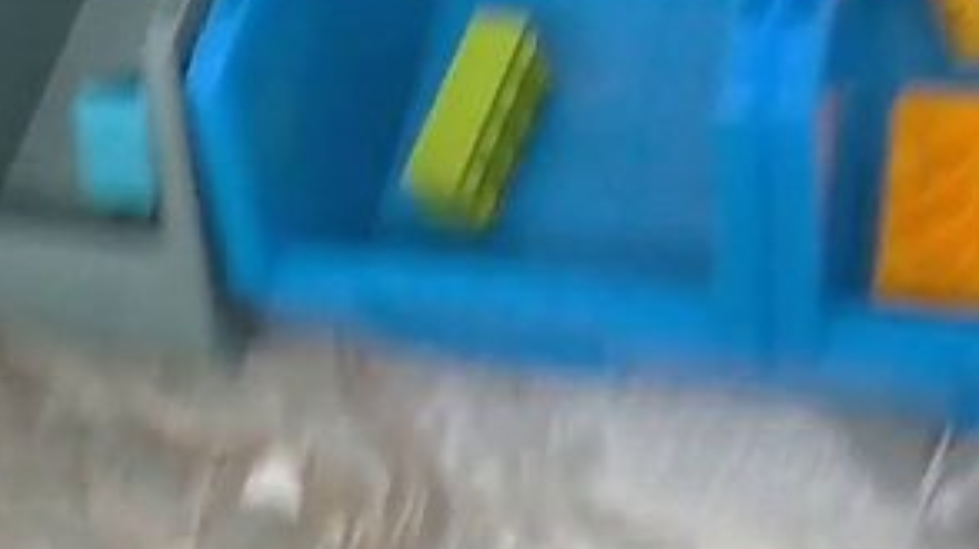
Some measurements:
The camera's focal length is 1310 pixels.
Prompt: If a printer prints this photo starting from its bottom edge, which of the eight-stud lime green brick @ x=474, y=131 or the orange lego @ x=947, y=214 gets printed first?
Response: The orange lego.

Prompt: If this photo were rotated a quarter turn clockwise, would the eight-stud lime green brick @ x=474, y=131 end up below or above the orange lego @ x=947, y=214?
Response: Above.

Prompt: Would moving the orange lego @ x=947, y=214 leftward in the camera view bring it horizontally closer to the eight-stud lime green brick @ x=474, y=131?
Response: Yes.

Prompt: Suppose a haze effect is added that grows stronger toward the bottom of the picture; which of the orange lego @ x=947, y=214 or the eight-stud lime green brick @ x=474, y=131 looks hazier?
Response: The orange lego.

